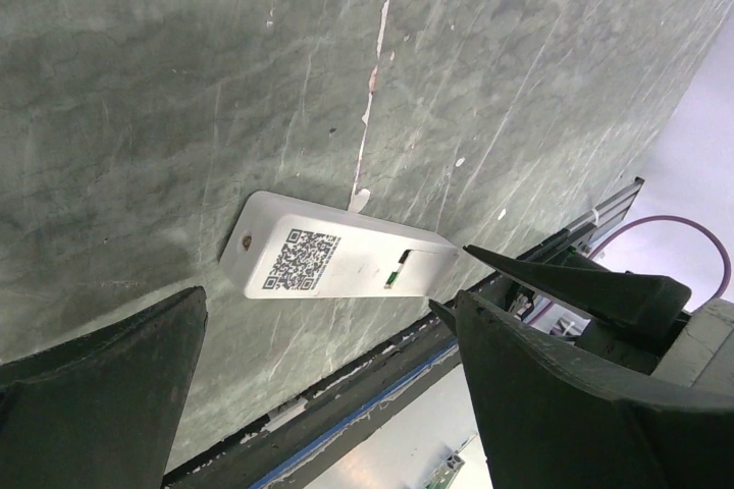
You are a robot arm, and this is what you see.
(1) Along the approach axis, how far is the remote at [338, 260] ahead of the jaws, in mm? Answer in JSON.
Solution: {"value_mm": 29}
